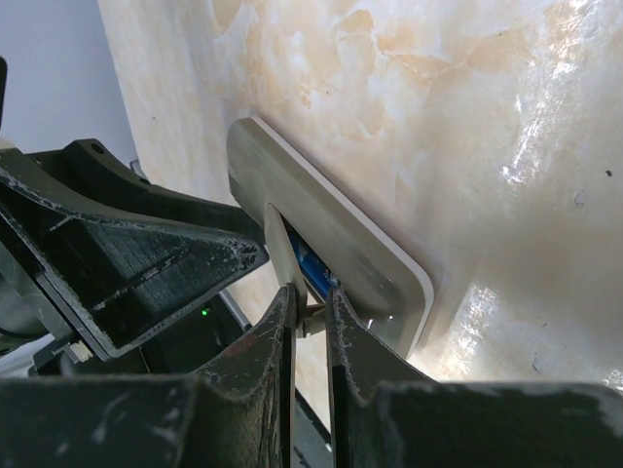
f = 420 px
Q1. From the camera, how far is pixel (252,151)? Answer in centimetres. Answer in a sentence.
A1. In this image, the depth of pixel (252,151) is roughly 19 centimetres.

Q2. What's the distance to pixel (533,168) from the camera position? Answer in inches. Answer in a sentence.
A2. The range from the camera to pixel (533,168) is 4 inches.

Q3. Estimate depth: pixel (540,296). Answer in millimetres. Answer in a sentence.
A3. Pixel (540,296) is at a depth of 105 millimetres.

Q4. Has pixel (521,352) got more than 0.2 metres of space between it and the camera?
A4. no

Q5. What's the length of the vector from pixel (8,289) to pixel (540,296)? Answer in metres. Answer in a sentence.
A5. distance from pixel (8,289) to pixel (540,296) is roughly 0.23 metres

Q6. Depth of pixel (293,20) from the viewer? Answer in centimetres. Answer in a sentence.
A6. Seen from the camera, pixel (293,20) lies at a depth of 16 centimetres.

